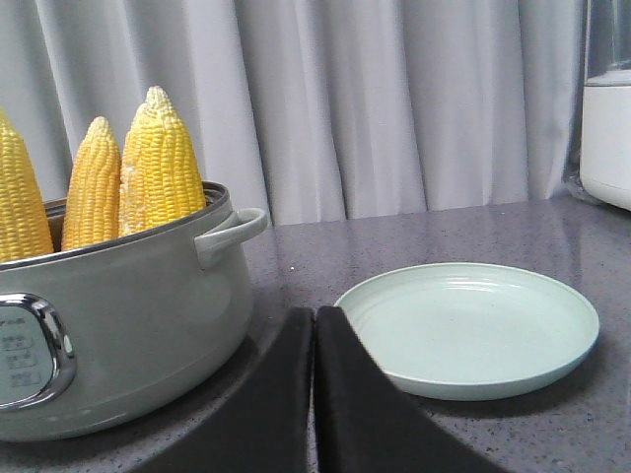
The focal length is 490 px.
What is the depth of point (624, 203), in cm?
61.3
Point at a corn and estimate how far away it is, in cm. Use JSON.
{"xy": [91, 222], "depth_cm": 44.8}
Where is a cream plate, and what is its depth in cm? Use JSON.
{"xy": [455, 330], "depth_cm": 40.2}
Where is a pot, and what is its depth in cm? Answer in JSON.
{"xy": [114, 325], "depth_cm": 30.9}
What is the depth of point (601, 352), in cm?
36.0
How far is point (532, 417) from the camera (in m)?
0.30
